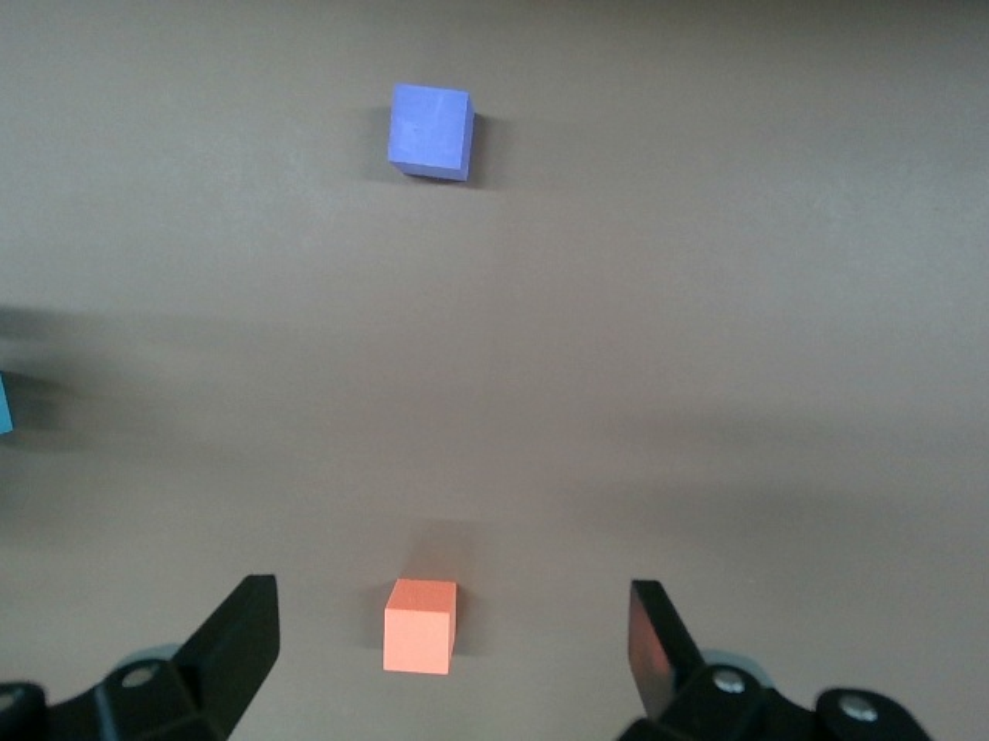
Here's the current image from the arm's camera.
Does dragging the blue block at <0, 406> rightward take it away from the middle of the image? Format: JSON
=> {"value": "no"}
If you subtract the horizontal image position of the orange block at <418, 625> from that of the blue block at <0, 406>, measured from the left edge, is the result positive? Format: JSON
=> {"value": "no"}
